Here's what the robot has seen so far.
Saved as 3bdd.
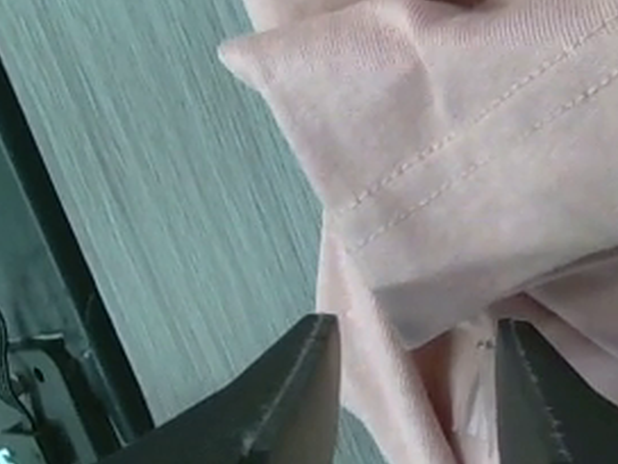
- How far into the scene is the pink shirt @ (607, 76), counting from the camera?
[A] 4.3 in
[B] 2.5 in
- [A]
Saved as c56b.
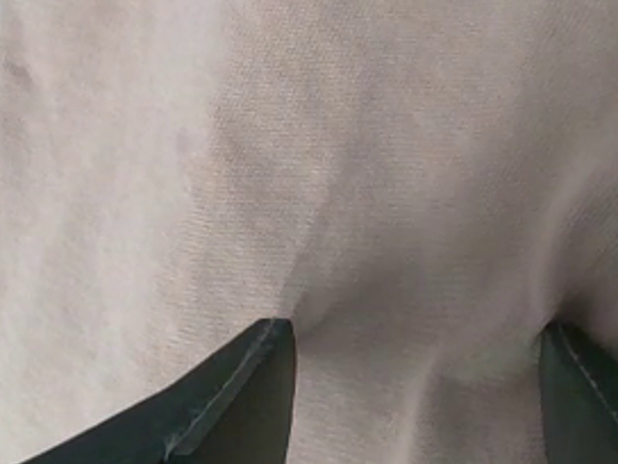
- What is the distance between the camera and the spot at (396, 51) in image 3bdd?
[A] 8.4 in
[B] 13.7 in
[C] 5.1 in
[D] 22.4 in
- [C]
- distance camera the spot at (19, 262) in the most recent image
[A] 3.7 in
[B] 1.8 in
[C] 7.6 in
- [C]
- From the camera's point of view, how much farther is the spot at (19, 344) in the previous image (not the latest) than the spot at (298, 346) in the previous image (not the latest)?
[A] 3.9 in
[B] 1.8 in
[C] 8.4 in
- [C]
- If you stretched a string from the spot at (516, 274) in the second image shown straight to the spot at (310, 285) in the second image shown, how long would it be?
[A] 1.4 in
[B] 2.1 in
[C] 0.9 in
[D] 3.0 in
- [A]
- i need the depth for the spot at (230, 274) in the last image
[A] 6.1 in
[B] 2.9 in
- [A]
